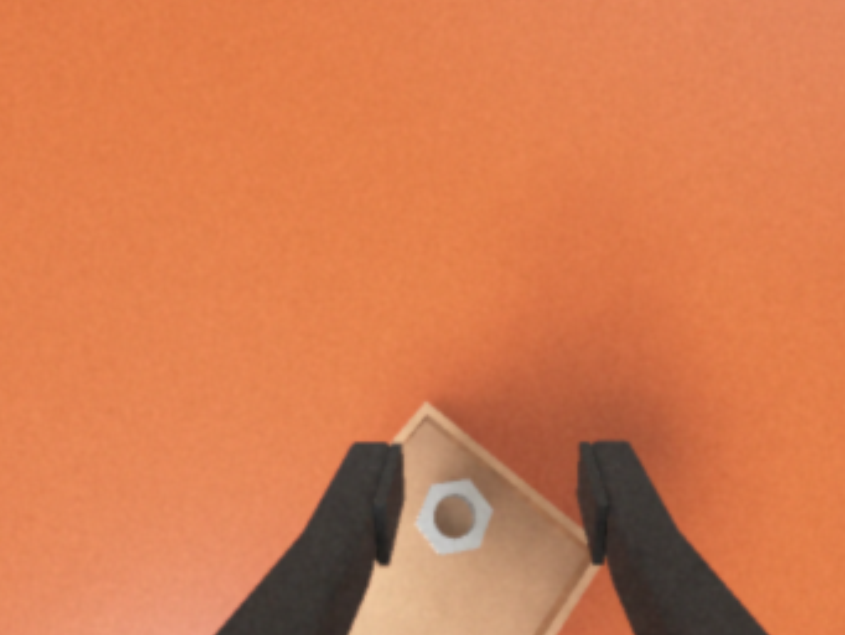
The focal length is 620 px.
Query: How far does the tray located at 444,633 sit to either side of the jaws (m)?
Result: left 0.018 m
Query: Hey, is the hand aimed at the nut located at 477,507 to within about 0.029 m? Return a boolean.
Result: false
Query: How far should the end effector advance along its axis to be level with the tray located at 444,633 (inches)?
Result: 2.9 in
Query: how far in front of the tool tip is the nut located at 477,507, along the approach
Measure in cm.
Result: 9.2 cm
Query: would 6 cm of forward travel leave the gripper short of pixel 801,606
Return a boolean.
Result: true
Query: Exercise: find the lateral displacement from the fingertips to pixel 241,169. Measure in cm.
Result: left 11.7 cm
